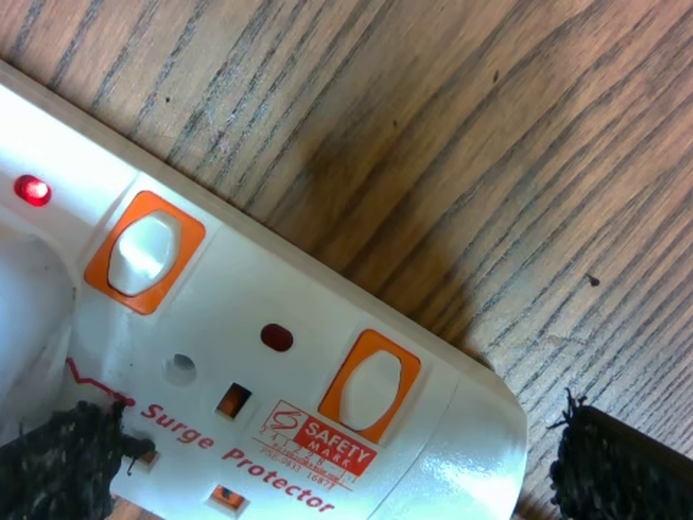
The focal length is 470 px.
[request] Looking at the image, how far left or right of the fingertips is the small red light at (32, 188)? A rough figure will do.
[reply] Left by 2 inches.
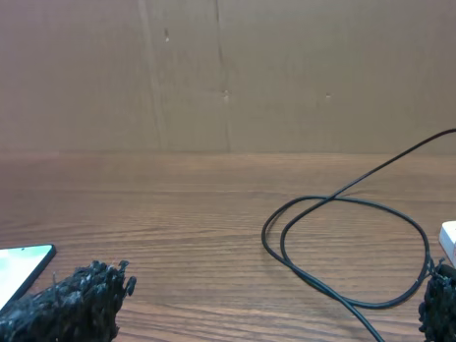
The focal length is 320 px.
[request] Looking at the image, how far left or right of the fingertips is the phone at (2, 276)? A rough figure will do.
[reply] Left by 11 inches.
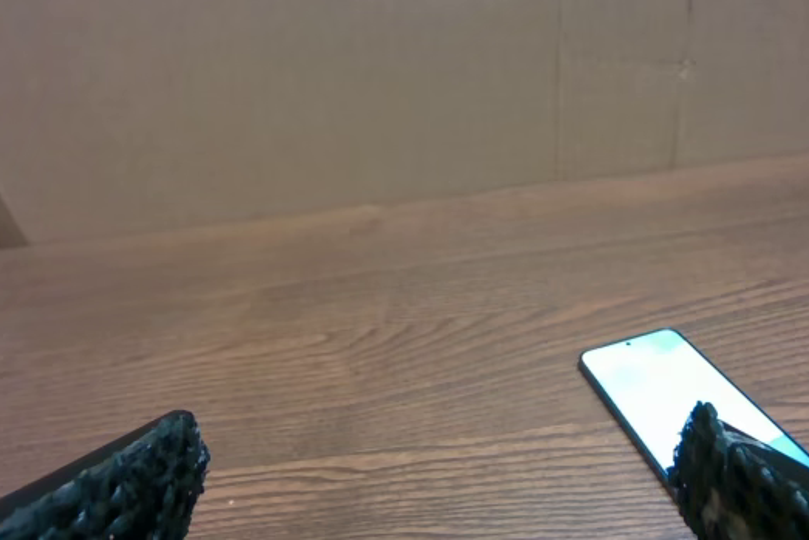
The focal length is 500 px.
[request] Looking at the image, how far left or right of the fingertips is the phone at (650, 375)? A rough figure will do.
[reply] Right by 5 inches.
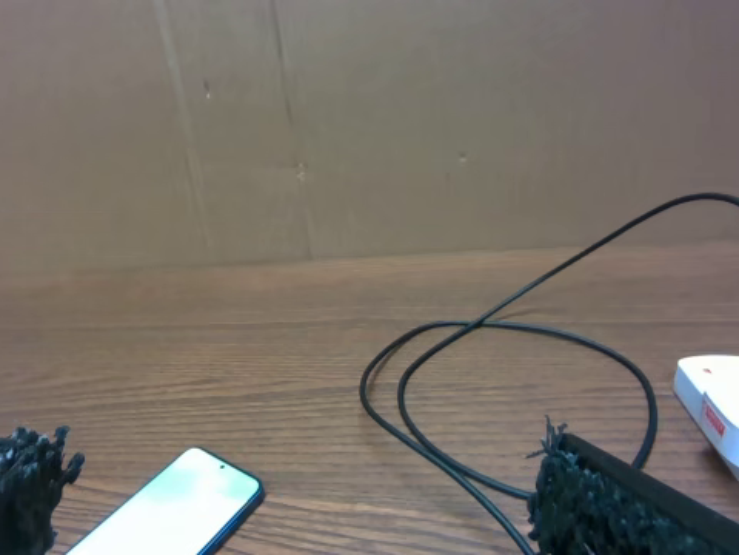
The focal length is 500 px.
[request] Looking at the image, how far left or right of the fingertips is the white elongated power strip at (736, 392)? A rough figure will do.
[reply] Right by 10 inches.
